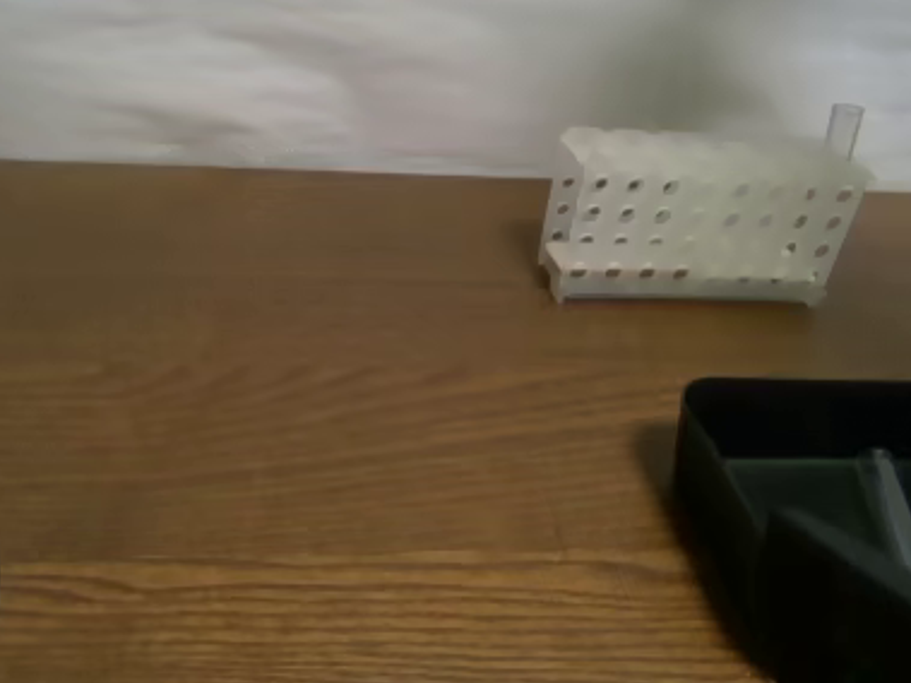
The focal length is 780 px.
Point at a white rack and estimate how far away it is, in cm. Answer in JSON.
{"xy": [686, 215], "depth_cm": 47.2}
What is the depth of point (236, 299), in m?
0.47
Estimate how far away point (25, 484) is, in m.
0.33
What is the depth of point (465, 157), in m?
0.64
